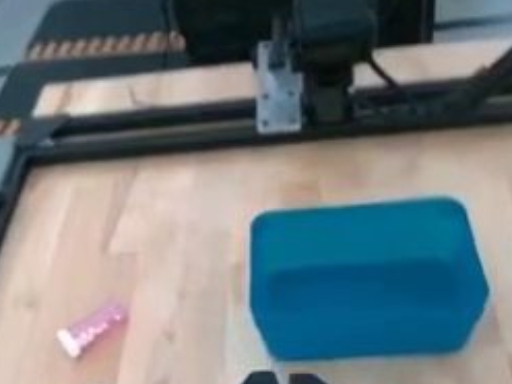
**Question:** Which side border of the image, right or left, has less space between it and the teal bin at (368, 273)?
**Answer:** Right

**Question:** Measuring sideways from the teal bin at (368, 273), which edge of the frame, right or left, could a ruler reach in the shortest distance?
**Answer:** Right

